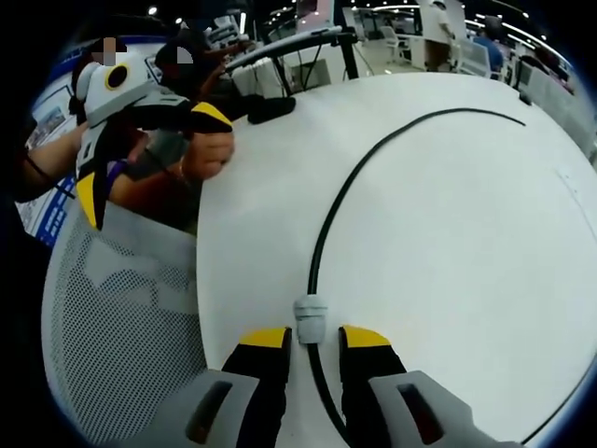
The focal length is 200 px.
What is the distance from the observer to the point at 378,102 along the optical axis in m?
0.276

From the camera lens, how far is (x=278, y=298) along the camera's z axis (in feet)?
0.477

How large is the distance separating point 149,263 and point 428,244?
27.3 centimetres

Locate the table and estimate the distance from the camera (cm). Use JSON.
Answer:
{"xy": [448, 234], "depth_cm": 13.3}

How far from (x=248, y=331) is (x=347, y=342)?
3.40 inches

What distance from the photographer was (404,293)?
122 mm

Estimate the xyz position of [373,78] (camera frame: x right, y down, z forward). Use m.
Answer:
(0.162, -0.377, 0.356)

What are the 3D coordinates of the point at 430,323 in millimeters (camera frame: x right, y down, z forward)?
(84, 62, 105)

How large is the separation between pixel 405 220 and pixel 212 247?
0.620ft

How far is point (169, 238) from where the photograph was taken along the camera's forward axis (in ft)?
0.664

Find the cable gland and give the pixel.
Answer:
(310, 320)

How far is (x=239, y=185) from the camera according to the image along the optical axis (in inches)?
9.24

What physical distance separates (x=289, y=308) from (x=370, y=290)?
0.061m

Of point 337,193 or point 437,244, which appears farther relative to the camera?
point 337,193

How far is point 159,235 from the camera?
191 millimetres

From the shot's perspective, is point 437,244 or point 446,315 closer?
point 446,315

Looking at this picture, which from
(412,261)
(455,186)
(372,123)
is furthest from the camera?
(372,123)

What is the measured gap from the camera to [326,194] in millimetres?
188

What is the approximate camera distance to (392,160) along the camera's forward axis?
19.1 centimetres
